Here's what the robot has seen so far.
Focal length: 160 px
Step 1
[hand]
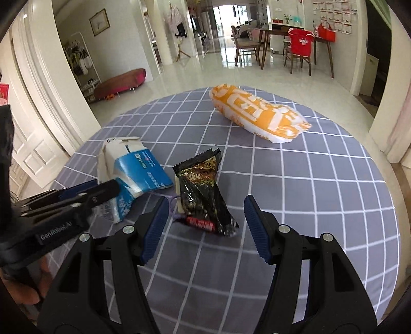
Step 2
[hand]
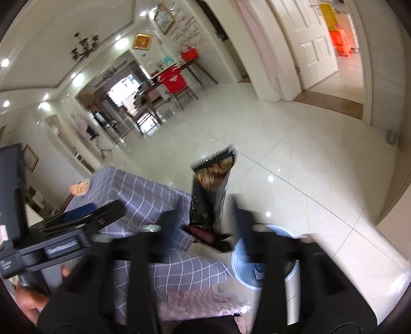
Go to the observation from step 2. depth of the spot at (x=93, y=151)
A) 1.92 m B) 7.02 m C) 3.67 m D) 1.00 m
C
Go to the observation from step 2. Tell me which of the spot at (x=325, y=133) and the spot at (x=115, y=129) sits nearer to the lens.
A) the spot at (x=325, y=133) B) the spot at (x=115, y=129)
A
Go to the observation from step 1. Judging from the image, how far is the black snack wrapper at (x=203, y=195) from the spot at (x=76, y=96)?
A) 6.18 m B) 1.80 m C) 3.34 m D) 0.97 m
B
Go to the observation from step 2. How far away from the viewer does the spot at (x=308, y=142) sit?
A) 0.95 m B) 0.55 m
A
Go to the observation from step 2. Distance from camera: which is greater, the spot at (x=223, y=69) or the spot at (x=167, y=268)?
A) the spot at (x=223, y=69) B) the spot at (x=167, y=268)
A
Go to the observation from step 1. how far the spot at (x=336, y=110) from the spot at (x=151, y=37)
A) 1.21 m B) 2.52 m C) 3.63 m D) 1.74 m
C
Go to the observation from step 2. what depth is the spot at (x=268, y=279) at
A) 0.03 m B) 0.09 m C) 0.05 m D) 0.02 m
C
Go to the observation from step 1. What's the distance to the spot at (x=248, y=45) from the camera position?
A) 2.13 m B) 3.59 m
A
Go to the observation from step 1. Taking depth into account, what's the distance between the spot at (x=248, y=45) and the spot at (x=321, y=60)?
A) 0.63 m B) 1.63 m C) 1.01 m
B
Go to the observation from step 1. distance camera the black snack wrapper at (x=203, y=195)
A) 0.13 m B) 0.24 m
A
